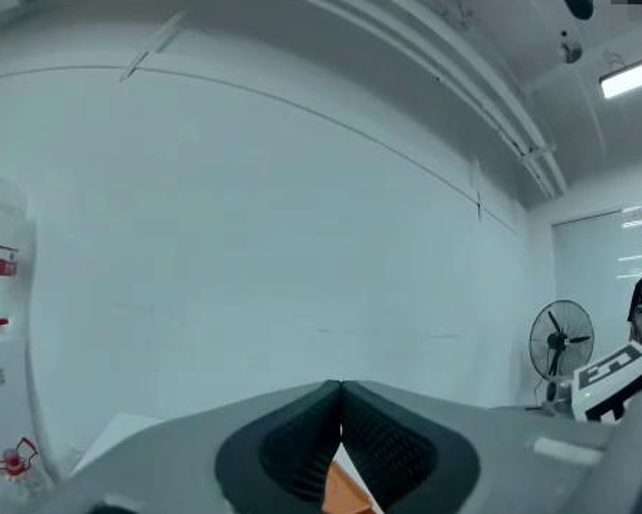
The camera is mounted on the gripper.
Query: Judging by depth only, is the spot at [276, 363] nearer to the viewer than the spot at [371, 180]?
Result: yep
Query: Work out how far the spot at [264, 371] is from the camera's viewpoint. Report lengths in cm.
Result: 78.5 centimetres
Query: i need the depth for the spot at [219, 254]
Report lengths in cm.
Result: 81.0 centimetres
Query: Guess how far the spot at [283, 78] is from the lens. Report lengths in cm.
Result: 107.4 centimetres
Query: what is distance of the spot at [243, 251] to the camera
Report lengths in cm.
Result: 84.6 centimetres
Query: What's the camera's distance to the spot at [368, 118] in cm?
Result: 125.7 centimetres
